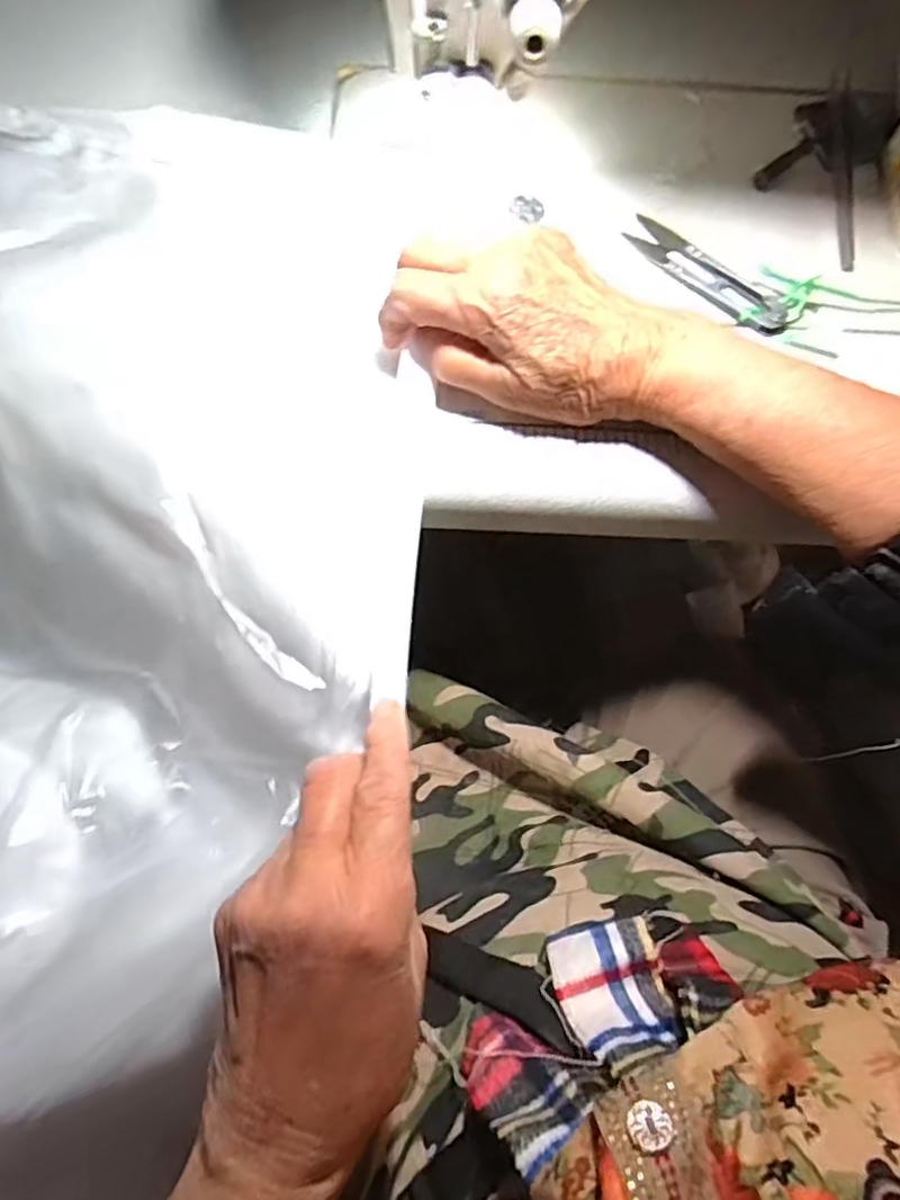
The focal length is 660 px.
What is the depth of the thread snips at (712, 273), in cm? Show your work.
Edges: (623, 230), (785, 330)
True size ≈ 10.1 cm
Apparent size = √((785 - 623)² + (330 - 230)²) = 190 px
Depth = focal length · true size / apparent size = 660 · 10.1 / 190 = 35.1 cm
